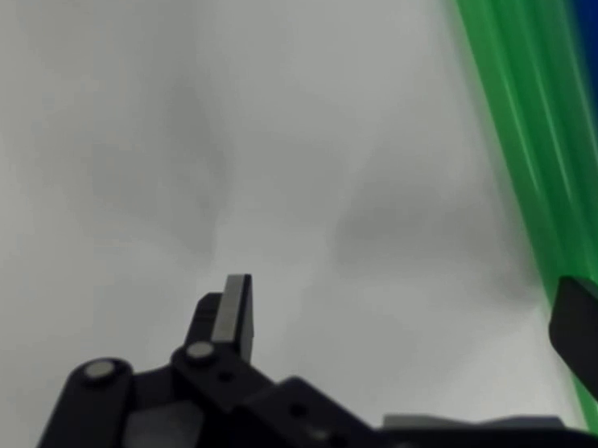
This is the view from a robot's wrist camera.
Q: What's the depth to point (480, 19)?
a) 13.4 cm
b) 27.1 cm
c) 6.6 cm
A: a
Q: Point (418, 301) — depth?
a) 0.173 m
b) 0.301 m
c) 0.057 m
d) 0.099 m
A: a
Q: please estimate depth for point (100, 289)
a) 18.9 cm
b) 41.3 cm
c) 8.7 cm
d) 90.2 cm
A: a
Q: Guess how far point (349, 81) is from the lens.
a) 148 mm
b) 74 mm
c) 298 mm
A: a
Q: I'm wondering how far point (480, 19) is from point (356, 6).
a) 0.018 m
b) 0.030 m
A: b
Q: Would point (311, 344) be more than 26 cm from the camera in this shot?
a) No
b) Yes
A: a
